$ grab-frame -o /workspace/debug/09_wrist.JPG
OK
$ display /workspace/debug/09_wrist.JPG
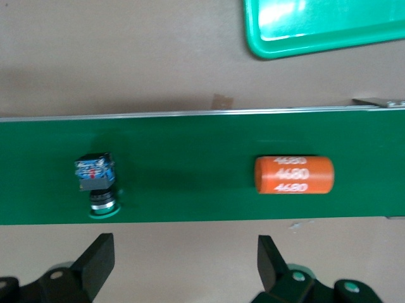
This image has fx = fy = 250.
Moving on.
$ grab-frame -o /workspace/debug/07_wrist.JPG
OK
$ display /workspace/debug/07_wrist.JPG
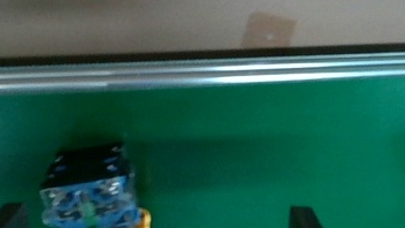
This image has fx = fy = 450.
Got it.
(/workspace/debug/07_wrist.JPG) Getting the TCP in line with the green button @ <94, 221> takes 3.1 centimeters left and 1.6 centimeters down.
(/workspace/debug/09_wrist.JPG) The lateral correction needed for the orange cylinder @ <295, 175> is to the right.
